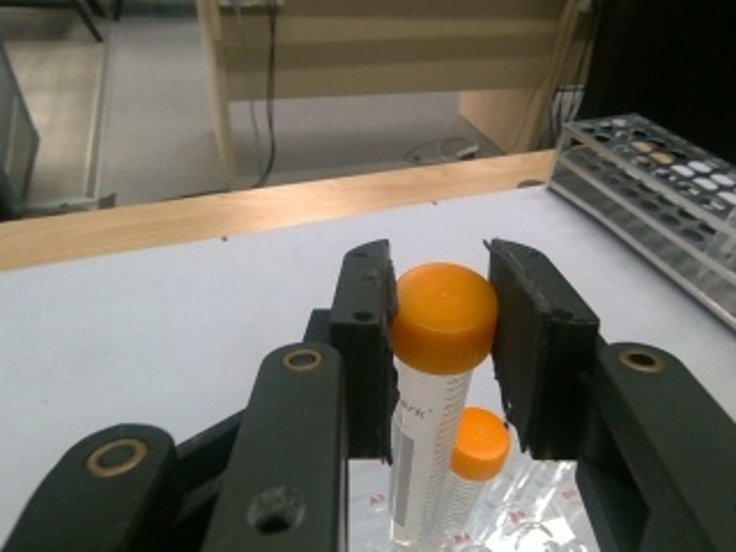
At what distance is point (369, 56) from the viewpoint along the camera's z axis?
154.5 cm

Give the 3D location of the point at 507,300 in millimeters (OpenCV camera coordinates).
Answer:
(27, 5, 96)

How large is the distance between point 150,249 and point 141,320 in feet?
0.263

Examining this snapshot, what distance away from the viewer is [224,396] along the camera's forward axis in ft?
0.993

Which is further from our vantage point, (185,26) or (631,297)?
(185,26)

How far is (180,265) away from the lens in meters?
0.391

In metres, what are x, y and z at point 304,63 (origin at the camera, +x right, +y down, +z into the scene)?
(-0.187, -0.636, 1.496)

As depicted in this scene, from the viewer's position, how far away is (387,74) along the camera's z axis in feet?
5.246

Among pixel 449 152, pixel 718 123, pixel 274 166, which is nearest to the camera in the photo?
pixel 718 123

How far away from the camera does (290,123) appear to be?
222.7 centimetres

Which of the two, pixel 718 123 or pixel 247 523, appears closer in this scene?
pixel 247 523

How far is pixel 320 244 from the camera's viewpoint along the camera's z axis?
42.4cm

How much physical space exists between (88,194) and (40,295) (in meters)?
1.536

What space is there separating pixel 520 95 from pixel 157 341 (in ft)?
6.233

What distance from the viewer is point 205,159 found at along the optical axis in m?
1.930

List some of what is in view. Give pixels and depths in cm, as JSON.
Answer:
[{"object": "orange-capped tube", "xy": [442, 346], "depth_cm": 9.4}]

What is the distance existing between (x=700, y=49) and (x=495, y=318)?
1.443 metres

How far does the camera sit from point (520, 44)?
165.8 cm
